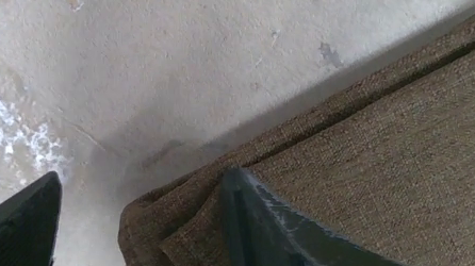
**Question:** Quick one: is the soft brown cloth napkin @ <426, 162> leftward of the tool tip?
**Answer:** no

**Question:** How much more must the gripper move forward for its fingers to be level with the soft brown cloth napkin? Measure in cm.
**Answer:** 1.2 cm

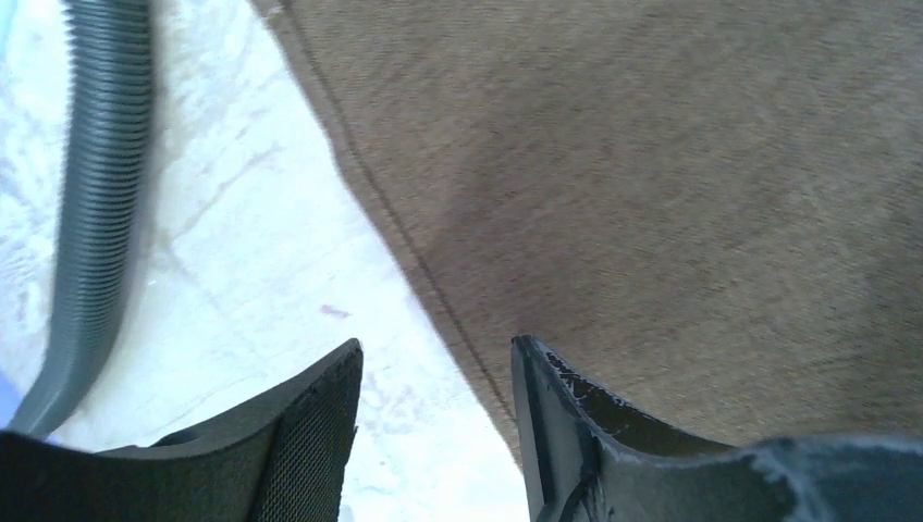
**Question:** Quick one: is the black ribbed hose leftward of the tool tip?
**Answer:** yes

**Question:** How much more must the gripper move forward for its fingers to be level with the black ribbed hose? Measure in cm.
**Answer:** 9.3 cm

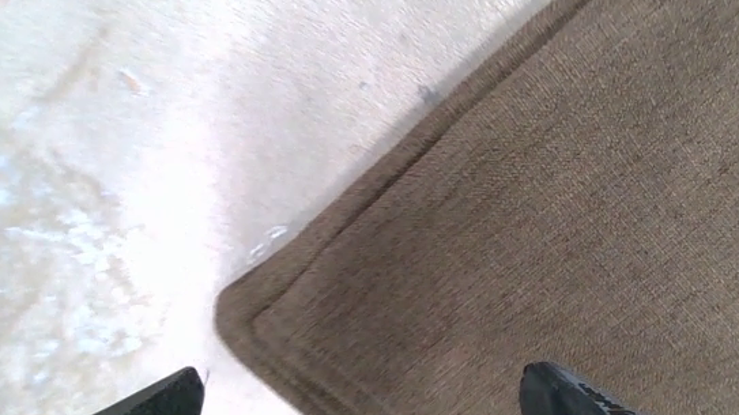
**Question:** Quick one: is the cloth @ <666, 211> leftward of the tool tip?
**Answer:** no

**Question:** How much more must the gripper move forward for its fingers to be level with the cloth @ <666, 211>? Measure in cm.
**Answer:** 5.9 cm

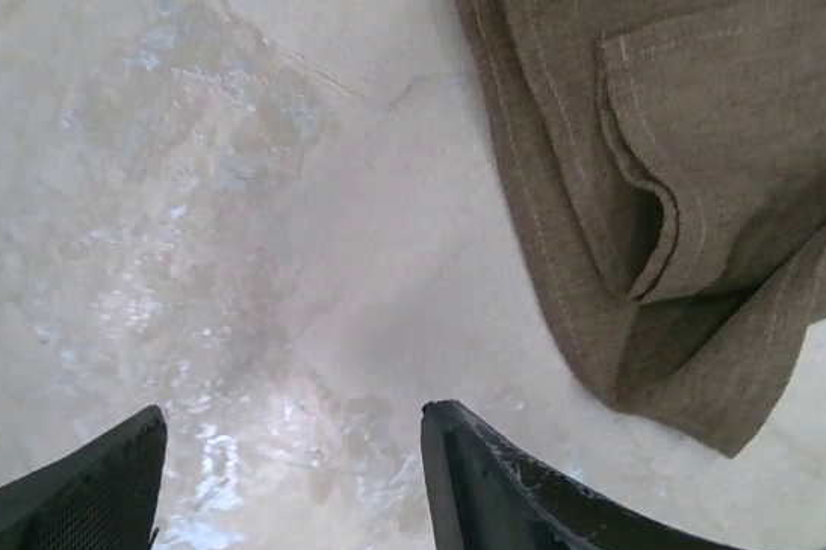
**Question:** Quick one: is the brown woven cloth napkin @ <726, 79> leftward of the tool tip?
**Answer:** no

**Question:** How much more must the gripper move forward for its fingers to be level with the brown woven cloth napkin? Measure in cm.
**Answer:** 12.4 cm

